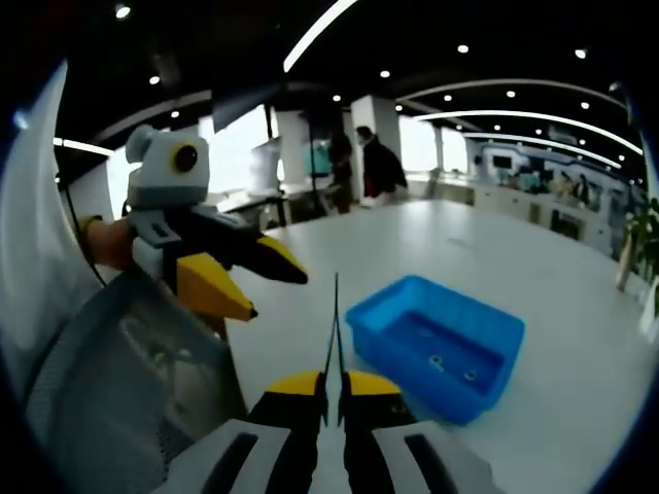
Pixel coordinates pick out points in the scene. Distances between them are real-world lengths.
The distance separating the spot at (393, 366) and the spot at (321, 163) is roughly 6.5 feet.
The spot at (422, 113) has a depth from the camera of 12.7 feet.
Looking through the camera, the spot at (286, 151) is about 12.1 feet away.
